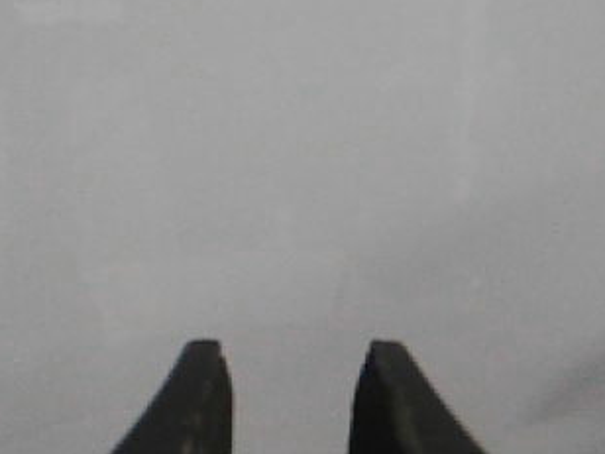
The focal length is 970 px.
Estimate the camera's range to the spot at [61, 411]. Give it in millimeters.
235

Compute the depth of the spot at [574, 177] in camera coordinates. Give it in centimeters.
30.2

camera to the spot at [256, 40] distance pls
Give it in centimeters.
21.8

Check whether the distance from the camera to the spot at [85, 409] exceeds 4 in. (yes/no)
yes

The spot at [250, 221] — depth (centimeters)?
24.1

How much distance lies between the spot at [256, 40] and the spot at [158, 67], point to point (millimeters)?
24

